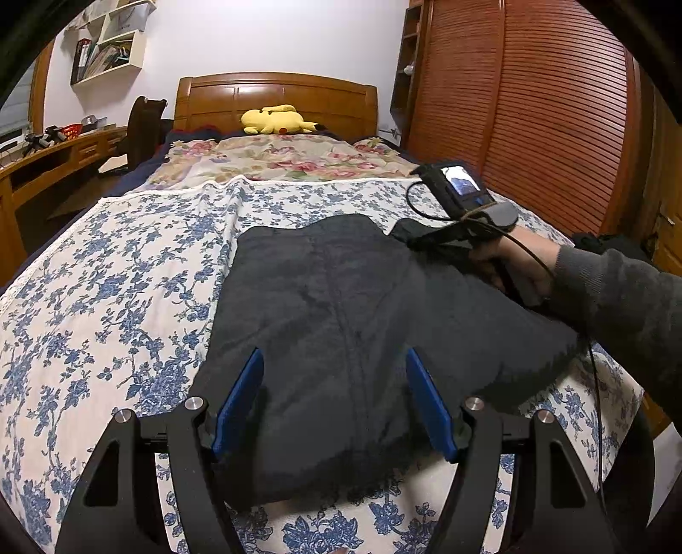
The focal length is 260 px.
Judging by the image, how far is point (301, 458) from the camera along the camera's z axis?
101 mm

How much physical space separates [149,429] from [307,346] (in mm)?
112

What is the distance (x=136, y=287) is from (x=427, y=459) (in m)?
0.35

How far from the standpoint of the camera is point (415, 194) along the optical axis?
72.3 centimetres

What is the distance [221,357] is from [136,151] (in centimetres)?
125.4

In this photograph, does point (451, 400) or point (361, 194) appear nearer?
point (451, 400)

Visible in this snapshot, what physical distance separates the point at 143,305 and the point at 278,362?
0.21m

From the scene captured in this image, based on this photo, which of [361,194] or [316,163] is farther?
[316,163]

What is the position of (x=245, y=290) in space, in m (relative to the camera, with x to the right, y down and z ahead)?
(-0.076, 0.003, 0.216)

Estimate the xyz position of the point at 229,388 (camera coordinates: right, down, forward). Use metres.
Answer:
(-0.036, 0.035, 0.081)

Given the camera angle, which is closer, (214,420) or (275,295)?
(214,420)

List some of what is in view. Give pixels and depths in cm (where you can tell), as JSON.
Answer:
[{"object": "yellow plush toy", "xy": [273, 120], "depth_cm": 135.4}, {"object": "desk", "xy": [51, 158]}, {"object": "wooden wardrobe", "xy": [533, 111]}, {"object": "rose-patterned cover", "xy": [277, 158]}, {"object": "wooden headboard", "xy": [277, 98], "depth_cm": 144.3}, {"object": "large black garment", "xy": [362, 324], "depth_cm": 18.5}]

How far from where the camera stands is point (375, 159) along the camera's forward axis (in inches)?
46.83

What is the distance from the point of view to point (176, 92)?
47.29 inches

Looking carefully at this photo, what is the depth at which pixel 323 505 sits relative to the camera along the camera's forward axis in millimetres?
113

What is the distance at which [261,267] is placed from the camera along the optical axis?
25.1cm

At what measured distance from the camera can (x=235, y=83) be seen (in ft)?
4.26

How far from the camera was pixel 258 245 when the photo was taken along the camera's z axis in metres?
0.31
